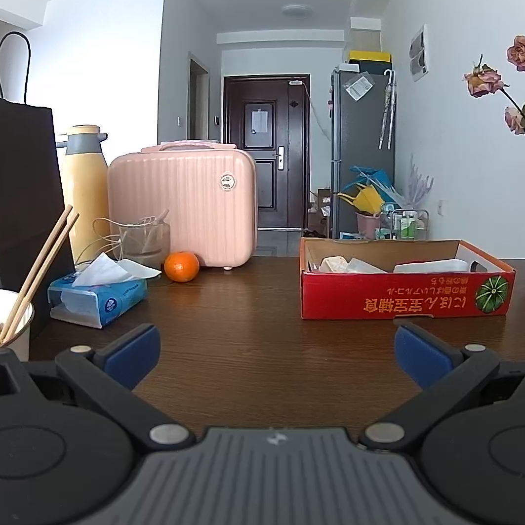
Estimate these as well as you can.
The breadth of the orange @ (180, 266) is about 6.6 centimetres.
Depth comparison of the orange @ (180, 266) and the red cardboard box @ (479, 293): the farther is the orange.
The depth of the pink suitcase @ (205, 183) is 69.5 centimetres.
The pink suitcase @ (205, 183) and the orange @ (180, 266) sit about 16.5 centimetres from each other.
